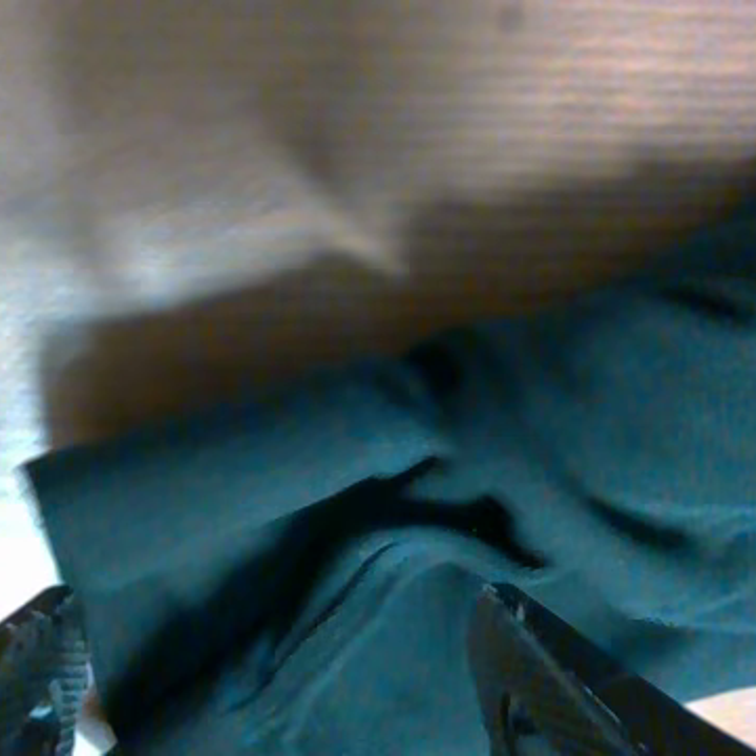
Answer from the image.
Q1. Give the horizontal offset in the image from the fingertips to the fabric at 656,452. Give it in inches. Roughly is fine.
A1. 3 inches to the right.

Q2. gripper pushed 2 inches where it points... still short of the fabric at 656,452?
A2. No.

